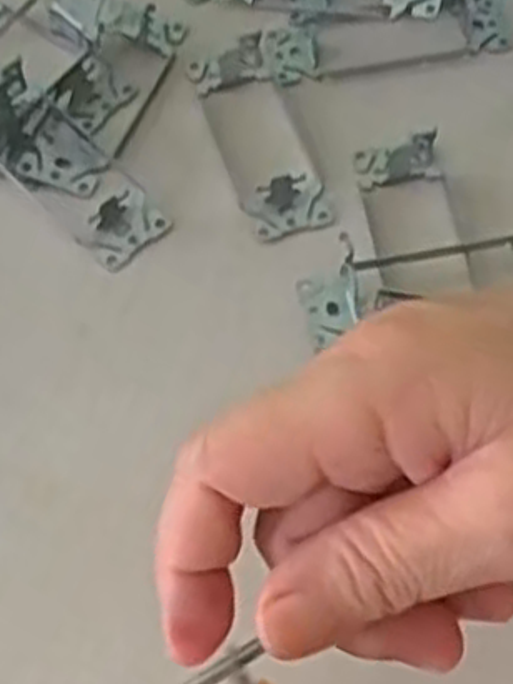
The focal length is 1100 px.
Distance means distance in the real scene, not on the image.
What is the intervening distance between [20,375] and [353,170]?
160mm

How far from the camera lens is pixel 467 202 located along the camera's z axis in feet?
1.471

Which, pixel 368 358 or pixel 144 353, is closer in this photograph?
pixel 368 358

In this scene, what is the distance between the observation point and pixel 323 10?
0.510 metres

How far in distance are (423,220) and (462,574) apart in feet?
0.774

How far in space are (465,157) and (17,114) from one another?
0.188 m

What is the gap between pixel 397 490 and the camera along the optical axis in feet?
0.825

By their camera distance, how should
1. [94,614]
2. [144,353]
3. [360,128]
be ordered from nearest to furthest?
[94,614]
[144,353]
[360,128]

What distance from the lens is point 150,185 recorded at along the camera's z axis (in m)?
0.459

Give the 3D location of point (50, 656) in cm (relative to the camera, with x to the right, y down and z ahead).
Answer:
(-6.7, 10.2, 35.4)

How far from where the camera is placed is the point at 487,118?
1.549ft

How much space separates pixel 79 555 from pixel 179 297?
0.109 metres

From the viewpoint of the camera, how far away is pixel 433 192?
0.453m

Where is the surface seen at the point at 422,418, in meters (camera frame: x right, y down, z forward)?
(0.035, 0.016, 0.231)

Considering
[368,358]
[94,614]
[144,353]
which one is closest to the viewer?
[368,358]

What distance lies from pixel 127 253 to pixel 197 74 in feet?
0.332

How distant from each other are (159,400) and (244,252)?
0.073 m

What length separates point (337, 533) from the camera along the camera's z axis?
245 millimetres

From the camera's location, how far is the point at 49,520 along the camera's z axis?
0.386m

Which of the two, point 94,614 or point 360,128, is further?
point 360,128

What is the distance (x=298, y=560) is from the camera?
245 mm

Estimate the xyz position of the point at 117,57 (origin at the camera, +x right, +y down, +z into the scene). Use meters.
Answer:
(-0.061, -0.125, 0.505)

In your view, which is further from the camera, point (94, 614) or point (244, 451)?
point (94, 614)
